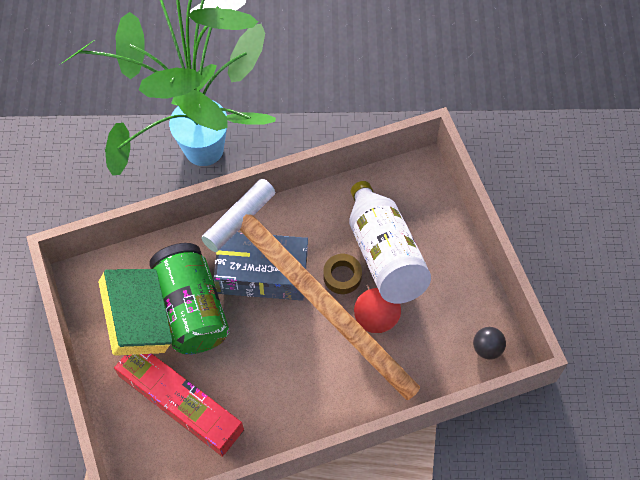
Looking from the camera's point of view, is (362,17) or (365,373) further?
(362,17)

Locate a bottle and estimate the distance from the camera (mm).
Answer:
(387, 246), 1350 mm

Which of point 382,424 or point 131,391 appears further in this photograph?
point 131,391

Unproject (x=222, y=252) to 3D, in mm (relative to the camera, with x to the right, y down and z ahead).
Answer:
(-126, 16, 1358)

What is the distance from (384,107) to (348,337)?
1157 millimetres

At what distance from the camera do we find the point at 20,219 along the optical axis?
4.904 feet

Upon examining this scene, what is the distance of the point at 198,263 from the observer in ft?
4.542

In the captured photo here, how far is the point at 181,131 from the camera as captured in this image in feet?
4.821

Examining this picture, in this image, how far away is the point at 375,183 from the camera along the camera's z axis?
4.951 feet

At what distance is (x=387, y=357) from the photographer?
1.339 m

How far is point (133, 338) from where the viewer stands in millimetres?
1308

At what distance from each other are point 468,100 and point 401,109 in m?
0.156

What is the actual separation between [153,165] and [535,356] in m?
0.604

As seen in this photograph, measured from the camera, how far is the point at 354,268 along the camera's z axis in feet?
4.697

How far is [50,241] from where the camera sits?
140.5cm

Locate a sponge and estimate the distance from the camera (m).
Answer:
(134, 311), 1.330 m

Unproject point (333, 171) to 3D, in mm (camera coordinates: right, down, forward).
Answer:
(19, -98, 1505)

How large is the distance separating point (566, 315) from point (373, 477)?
34.5 centimetres

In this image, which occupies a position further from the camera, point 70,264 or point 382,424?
point 70,264
